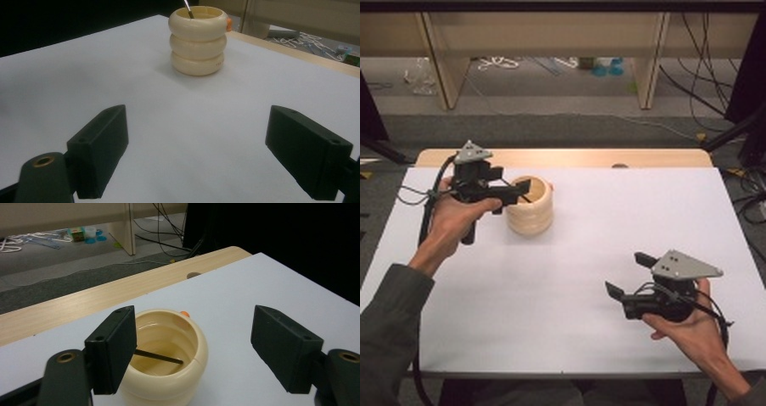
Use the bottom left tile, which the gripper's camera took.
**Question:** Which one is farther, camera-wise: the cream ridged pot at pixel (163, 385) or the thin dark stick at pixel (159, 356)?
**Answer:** The thin dark stick is deeper.

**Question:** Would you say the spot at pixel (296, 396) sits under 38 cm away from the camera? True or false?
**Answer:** true

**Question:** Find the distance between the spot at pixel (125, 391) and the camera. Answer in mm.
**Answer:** Estimated at 183 mm.

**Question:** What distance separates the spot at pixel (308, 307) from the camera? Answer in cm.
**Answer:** The camera is 40.2 cm from the spot at pixel (308, 307).

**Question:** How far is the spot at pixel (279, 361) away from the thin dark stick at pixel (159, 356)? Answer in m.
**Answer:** Around 0.180 m.

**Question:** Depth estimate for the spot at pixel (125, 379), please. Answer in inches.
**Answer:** Somewhere near 6.5 in.

